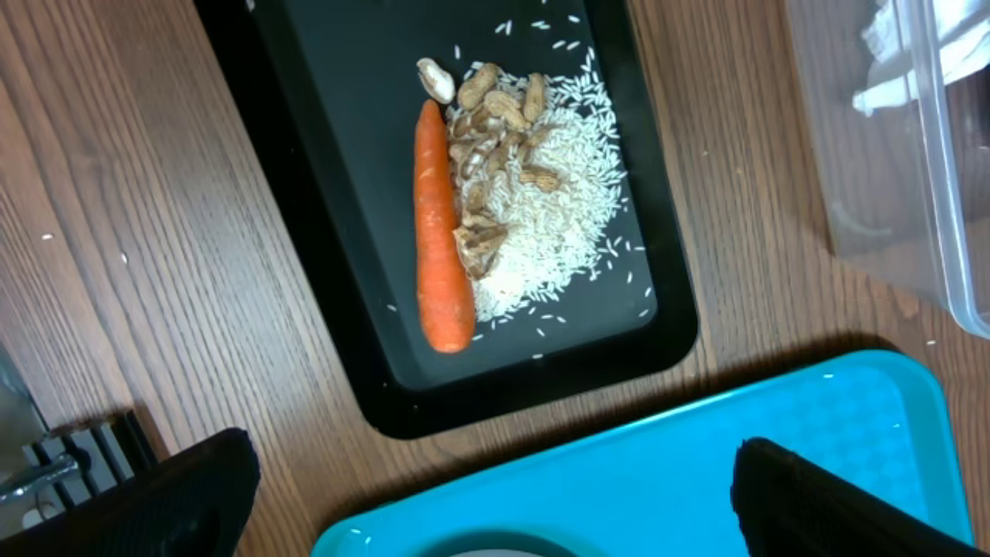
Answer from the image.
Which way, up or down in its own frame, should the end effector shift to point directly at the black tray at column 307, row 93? up
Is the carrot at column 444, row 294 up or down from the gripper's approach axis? down
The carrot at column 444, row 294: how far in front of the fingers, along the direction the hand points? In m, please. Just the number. 0.166
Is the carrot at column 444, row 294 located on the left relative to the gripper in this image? Yes.
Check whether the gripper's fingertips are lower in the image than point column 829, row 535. No.
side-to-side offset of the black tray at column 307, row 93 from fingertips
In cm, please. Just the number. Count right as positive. -10.3
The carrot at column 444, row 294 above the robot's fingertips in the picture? Yes.
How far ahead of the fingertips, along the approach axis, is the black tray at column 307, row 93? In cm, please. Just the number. 21.7
